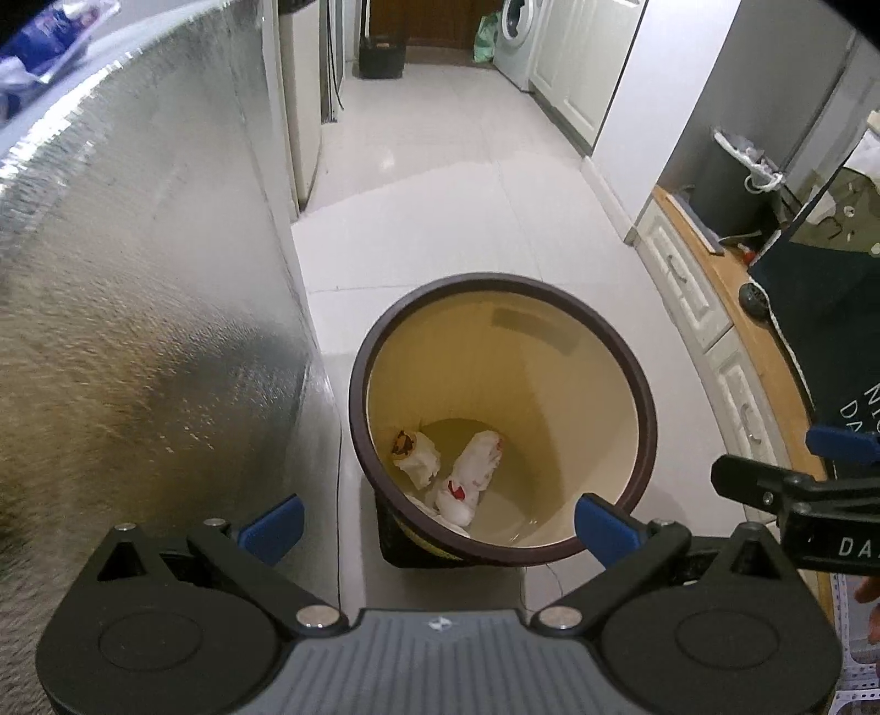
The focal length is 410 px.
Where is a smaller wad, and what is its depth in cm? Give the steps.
Location: (416, 454)
Endpoints: (401, 470), (431, 441)
Apparent span = √((431 - 401)² + (470 - 441)²) = 42 px
True span ≈ 5.4 cm
Distance = focal length · true span / apparent span = 410 · 5.4 / 42 = 52.7 cm
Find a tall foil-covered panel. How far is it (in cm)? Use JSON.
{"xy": [138, 303], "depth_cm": 14.0}
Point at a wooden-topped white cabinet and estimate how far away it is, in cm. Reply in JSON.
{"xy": [715, 308], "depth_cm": 88.3}
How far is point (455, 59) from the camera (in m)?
2.066
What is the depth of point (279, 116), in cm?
78.6
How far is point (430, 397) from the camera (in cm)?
48.3
